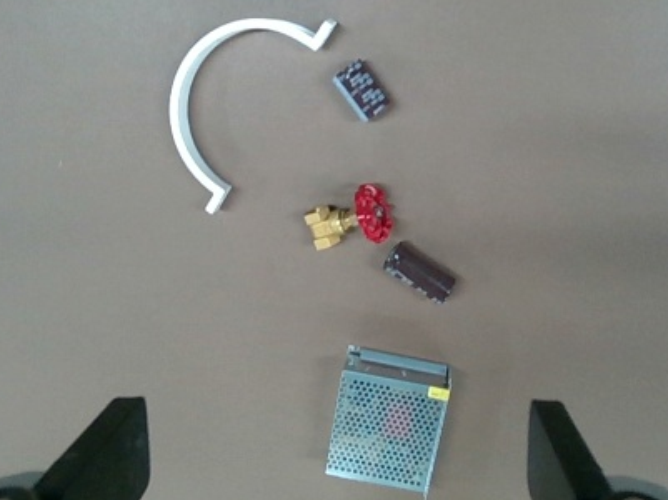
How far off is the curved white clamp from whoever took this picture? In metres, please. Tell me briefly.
0.570m.
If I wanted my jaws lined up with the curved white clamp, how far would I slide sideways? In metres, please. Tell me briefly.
It's 0.131m to the left.
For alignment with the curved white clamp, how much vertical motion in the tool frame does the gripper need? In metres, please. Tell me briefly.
Estimate: 0.029m up.
